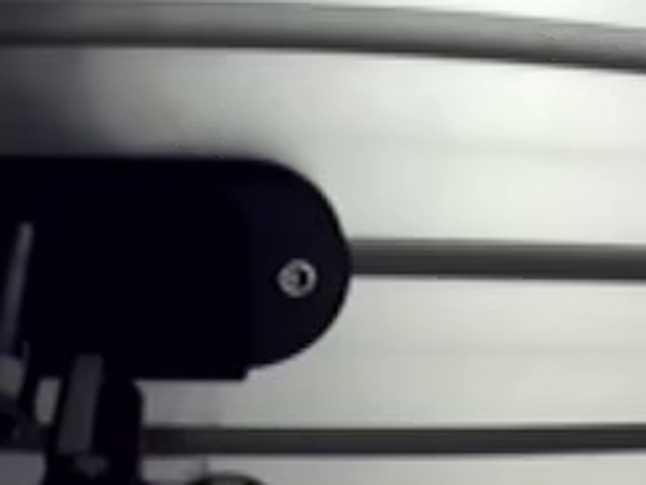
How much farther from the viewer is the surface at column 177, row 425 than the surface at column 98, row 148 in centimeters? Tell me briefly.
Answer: Close to 3.1 centimeters.
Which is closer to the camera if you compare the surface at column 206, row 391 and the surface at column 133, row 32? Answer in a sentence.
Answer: The nearer one is the surface at column 133, row 32.
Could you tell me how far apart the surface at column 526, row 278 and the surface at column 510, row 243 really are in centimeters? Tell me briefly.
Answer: Close to 1.0 centimeters.
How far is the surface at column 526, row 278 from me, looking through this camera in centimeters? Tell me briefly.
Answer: Looks like 22.9 centimeters.
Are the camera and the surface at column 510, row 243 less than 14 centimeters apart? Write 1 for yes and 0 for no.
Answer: 0
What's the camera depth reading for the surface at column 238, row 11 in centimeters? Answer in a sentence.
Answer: I'd say 19.7 centimeters.
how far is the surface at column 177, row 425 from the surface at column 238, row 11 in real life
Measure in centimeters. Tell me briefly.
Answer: Roughly 9.7 centimeters.
